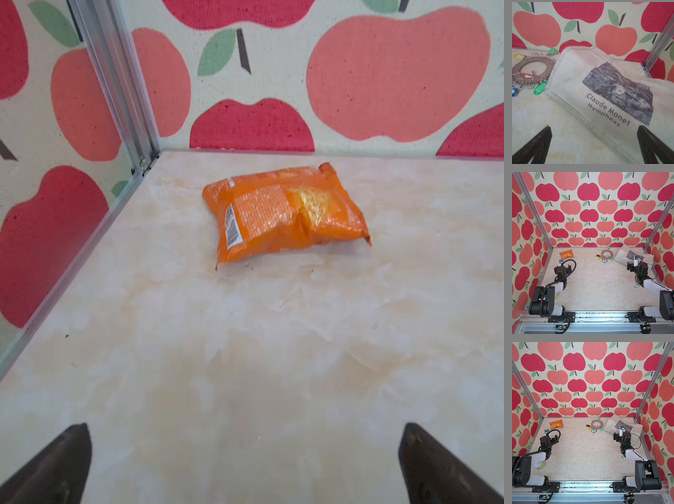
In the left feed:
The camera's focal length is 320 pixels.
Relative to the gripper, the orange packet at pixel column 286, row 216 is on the right.
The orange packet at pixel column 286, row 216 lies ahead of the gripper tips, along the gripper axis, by 18.3cm.
